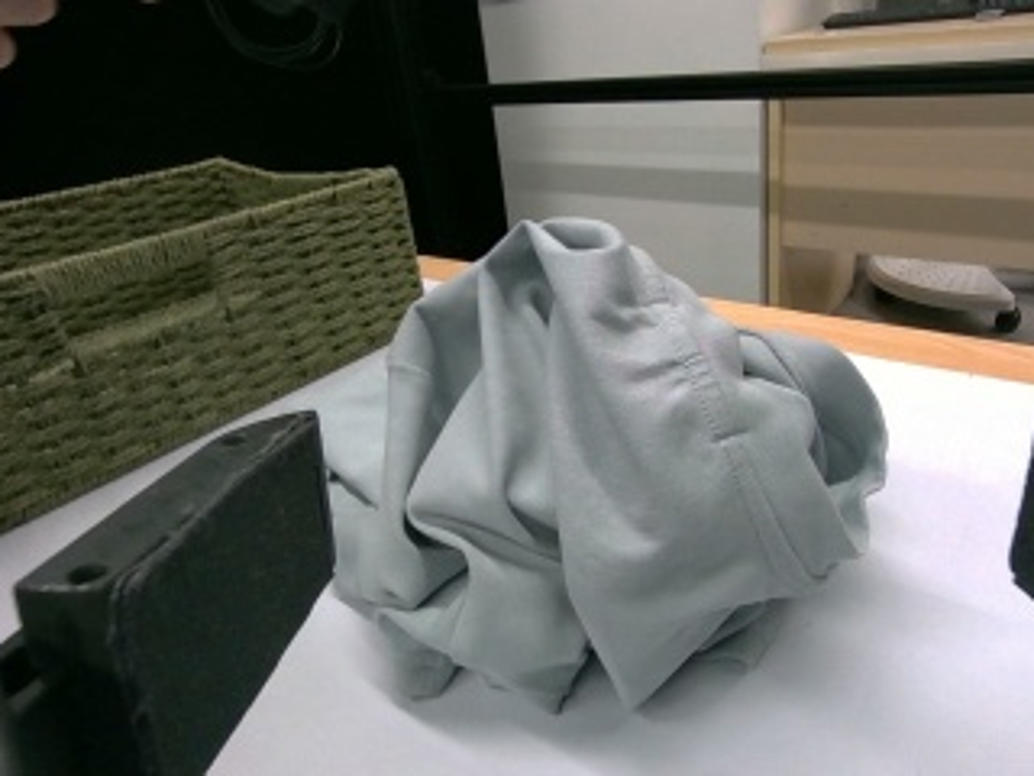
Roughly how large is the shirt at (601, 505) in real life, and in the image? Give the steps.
Real size ~ 17.1 cm
Edge pixels: (406, 315), (756, 656)
Apparent size = sqrt((756 - 406)**2 + (656 - 315)**2) = 489 px
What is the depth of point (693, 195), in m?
1.569
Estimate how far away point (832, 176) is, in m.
1.407
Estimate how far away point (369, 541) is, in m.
0.237
